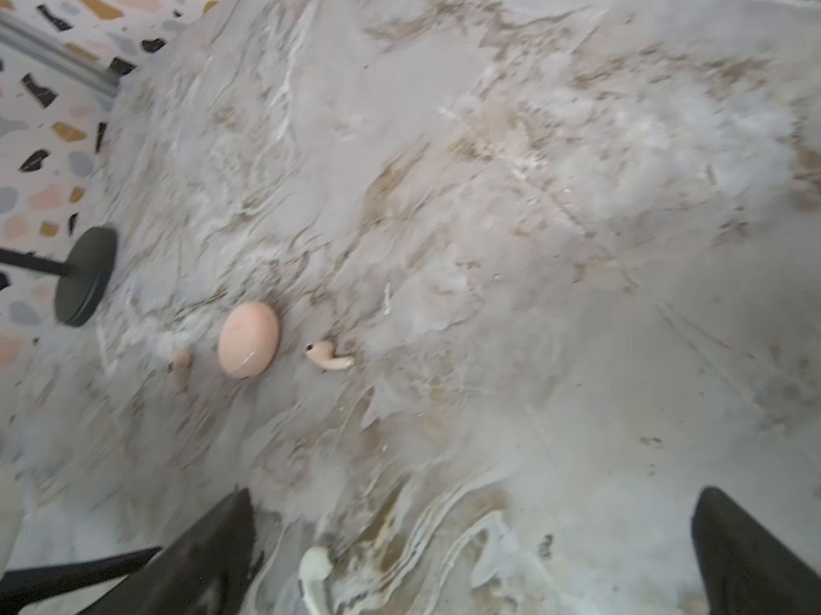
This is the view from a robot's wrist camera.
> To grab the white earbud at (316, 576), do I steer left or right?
Left
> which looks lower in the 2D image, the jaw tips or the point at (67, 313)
The jaw tips
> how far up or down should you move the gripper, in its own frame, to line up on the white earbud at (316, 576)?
5.9 inches down
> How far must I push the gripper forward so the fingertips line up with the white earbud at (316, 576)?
2.9 inches
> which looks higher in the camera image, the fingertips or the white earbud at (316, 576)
The fingertips
